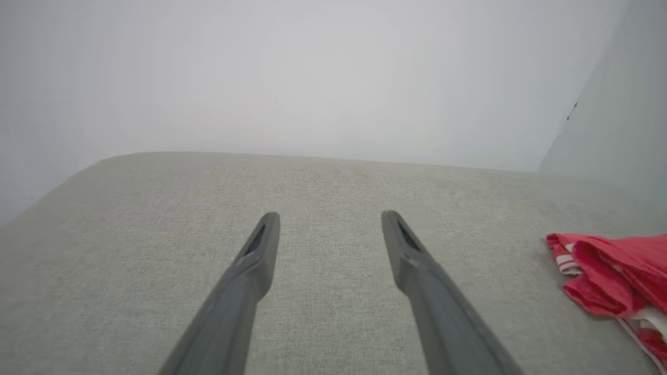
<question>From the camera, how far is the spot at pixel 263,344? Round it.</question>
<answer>7 inches</answer>
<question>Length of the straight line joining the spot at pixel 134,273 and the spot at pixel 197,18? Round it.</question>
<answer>18 inches</answer>
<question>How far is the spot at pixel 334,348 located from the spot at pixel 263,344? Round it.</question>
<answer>2 inches</answer>
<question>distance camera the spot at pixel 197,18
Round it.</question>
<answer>18 inches</answer>
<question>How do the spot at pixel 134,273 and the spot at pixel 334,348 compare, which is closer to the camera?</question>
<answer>The spot at pixel 334,348</answer>
